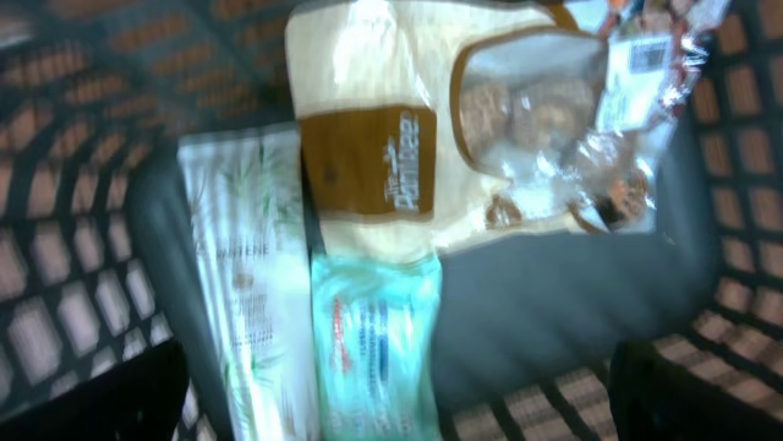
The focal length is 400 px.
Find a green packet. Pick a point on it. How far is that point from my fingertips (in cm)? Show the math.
Where the fingertips would meet: pixel (389, 362), depth ≈ 9.5 cm
Green packet: pixel (376, 299), depth ≈ 25.0 cm
Ahead = object depth - fingertip depth = 25.0 - 9.5 = 15.5 cm
Right of the fingertips ≈ -1.0 cm
Down from the fingertips ≈ 1.5 cm
Distance = √(ahead² + right² + down²) = √(15.5² + (-1.0)² + 1.5²) = 15.6 cm
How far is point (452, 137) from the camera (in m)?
0.204
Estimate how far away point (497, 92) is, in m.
0.202
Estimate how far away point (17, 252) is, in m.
0.164
